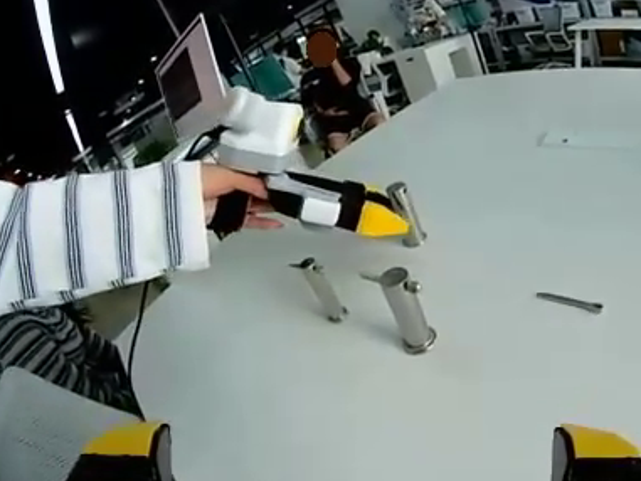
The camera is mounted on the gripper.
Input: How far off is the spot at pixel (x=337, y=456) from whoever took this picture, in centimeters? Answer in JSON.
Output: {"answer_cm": 19.4}
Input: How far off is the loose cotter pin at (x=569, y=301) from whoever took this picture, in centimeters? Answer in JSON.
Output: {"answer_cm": 20.5}
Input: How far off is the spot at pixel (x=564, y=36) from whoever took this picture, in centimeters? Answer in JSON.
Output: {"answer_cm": 313.1}
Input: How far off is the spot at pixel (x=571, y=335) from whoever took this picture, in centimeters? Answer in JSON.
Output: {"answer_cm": 18.5}
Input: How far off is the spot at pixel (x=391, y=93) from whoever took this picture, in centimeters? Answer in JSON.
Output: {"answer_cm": 356.7}
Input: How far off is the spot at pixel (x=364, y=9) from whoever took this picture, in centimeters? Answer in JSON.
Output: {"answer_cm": 502.5}
